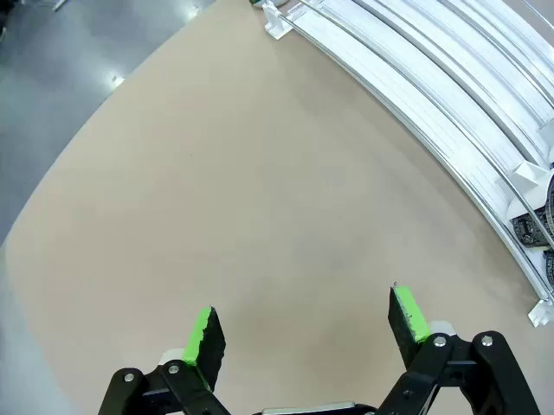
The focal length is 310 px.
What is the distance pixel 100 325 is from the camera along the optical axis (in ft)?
0.922

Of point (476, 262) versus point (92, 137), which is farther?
point (92, 137)

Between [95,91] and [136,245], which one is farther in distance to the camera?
[95,91]

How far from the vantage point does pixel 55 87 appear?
60.28 inches

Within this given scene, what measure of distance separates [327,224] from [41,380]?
1.421 ft

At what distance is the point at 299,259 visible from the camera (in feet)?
0.810

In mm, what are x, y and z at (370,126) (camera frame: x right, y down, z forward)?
(78, -70, 246)

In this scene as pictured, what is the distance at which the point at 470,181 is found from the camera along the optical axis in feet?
0.714

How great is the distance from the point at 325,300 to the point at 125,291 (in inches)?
7.49

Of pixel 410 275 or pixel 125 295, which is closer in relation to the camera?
pixel 410 275

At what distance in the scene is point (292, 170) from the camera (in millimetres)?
256

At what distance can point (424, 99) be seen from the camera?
0.762 feet

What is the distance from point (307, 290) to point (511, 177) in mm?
193

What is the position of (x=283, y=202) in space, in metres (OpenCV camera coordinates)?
(0.006, -0.007, 0.254)

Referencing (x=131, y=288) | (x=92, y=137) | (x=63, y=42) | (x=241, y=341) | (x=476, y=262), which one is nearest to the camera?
(x=476, y=262)

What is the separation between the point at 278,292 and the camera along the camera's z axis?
247 millimetres

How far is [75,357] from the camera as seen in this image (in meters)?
0.286

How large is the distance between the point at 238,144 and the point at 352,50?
0.134m

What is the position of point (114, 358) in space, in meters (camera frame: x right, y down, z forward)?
(-0.170, 0.154, 0.274)

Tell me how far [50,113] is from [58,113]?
93 mm

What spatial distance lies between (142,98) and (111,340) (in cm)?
25.7

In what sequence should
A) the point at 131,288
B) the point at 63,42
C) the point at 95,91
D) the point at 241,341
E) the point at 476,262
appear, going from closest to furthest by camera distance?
the point at 476,262
the point at 241,341
the point at 131,288
the point at 95,91
the point at 63,42

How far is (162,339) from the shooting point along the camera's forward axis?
264mm
